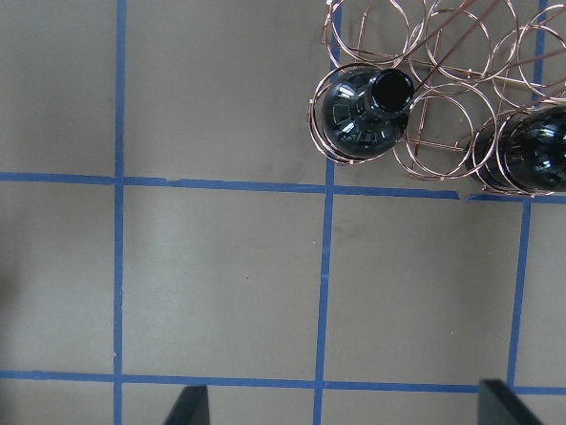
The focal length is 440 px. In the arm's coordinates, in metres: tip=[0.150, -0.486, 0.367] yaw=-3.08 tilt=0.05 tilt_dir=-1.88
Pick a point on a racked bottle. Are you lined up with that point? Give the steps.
Racked bottle: at (366, 105)
Where the gripper would land: (313, 264)
Error right in the picture: about 0.029 m
Error up in the picture: about 0.131 m
Picture right, in the arm's axes = (cos(yaw), sin(yaw)) = (cos(-3.08), sin(-3.08)) = (-0.998, -0.062)
Picture up, in the arm's axes = (-sin(yaw), cos(yaw)) = (0.062, -0.998)
Move = error right * picture right + error up * picture up = 0.029 * (-0.998, -0.062) + 0.131 * (0.062, -0.998) = (-0.021, -0.133) m
New position = tip + move = (0.150, -0.486) + (-0.021, -0.133) = (0.129, -0.619) m
Length of the move = sqrt((-0.021)^2 + (-0.133)^2) = 0.135 m
Lined up (within 0.02 m)? 0.135 >= 0.02, so no
